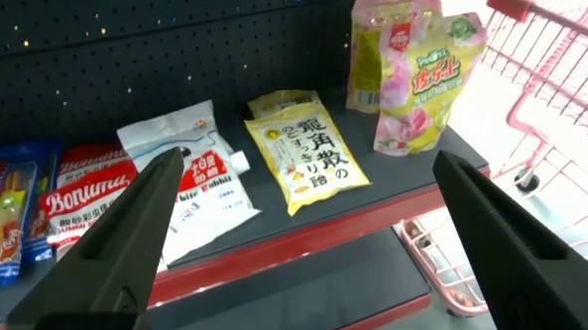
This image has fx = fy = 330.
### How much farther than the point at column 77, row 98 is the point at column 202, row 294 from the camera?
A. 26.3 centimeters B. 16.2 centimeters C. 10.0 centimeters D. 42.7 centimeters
A

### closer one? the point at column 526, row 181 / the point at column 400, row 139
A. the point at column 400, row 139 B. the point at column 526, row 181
A

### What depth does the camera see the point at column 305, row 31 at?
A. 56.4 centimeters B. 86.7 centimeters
A

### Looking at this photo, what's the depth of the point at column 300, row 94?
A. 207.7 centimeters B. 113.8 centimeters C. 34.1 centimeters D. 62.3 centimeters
D

